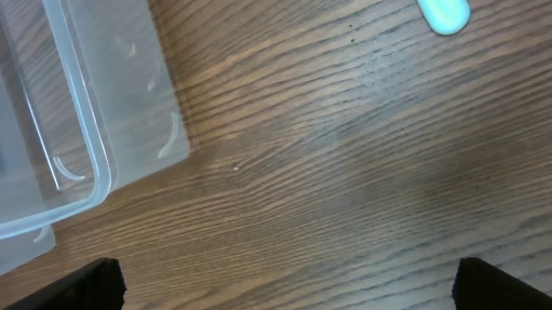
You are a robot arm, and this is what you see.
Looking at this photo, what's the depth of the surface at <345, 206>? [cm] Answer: 24.0
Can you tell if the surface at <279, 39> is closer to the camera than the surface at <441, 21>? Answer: no
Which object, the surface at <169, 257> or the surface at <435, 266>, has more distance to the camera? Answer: surface at <169, 257>
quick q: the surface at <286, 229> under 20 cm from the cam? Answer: no
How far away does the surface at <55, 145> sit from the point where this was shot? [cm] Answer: 33.4
